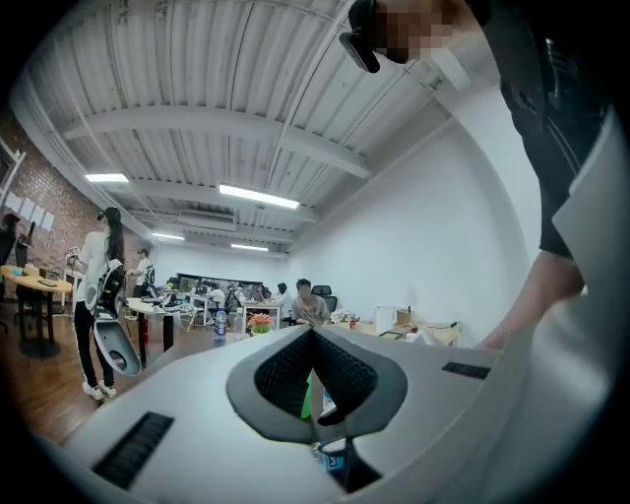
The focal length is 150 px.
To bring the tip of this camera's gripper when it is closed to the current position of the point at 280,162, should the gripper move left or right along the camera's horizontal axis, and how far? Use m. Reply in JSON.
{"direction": "left", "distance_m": 0.571}

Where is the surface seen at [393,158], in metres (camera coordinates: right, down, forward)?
(1.058, -1.244, 1.657)

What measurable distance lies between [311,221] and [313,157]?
196.7 centimetres

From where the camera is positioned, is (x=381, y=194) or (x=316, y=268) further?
(x=316, y=268)

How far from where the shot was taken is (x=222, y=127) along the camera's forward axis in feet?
4.009

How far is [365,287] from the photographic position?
208.7 cm

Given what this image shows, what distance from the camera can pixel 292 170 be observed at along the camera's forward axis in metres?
2.397

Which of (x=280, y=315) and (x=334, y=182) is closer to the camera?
(x=334, y=182)

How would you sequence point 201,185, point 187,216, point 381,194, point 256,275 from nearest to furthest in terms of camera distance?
point 381,194 < point 201,185 < point 187,216 < point 256,275

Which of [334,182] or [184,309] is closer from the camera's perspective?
[184,309]

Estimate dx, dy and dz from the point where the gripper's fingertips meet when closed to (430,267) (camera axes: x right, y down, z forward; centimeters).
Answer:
(118.7, 10.5, 118.1)

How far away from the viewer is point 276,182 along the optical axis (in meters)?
2.681

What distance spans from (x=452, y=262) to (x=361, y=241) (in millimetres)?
1319

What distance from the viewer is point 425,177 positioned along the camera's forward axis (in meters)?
1.352

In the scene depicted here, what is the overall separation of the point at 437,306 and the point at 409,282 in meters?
0.403

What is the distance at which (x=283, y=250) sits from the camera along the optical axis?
17.610ft

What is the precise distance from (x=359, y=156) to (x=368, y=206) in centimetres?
80.3

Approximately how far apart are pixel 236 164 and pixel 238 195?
0.667 m

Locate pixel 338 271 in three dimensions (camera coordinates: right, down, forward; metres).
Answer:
(0.453, 0.366, 2.756)

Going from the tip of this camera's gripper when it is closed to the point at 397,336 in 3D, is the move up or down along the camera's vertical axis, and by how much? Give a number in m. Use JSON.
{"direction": "down", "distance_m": 0.427}

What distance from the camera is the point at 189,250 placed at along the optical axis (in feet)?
14.174

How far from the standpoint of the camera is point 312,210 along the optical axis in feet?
11.866

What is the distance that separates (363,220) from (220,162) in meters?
2.600

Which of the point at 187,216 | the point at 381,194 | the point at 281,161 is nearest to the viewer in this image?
the point at 381,194

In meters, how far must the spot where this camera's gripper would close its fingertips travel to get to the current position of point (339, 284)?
2.668

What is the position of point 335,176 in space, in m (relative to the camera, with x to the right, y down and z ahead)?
(0.391, -1.397, 2.566)

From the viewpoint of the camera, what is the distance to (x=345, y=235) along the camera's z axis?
2.675 meters
